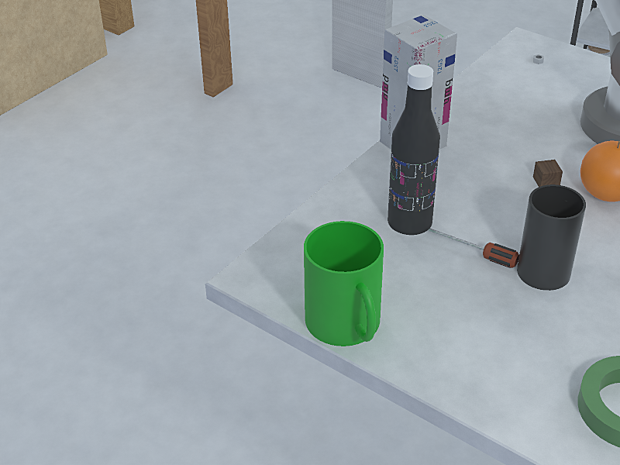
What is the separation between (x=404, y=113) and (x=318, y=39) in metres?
2.418

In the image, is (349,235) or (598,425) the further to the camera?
(349,235)

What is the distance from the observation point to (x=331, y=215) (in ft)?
4.388

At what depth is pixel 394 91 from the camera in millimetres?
1386

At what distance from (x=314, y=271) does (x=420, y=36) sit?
0.411 metres

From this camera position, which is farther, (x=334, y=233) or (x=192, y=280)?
(x=192, y=280)

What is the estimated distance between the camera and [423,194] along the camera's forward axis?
1.263m

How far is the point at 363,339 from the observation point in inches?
43.96

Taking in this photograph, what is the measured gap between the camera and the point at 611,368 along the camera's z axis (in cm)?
109.1

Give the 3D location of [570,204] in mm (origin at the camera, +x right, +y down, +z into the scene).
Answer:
(316, -34, 1201)

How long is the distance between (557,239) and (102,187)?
1966 millimetres

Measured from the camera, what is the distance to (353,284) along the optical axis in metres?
1.091

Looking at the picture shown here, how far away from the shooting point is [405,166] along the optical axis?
48.62 inches

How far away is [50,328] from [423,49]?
148.8 centimetres

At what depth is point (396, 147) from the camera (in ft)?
4.036

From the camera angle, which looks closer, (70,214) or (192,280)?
(192,280)

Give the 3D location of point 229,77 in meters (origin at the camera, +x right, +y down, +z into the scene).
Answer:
(-0.270, -0.515, 3.295)

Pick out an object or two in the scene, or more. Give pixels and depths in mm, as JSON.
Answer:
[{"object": "cube", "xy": [547, 173], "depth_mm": 1358}, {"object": "mug", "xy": [342, 294], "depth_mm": 1099}]
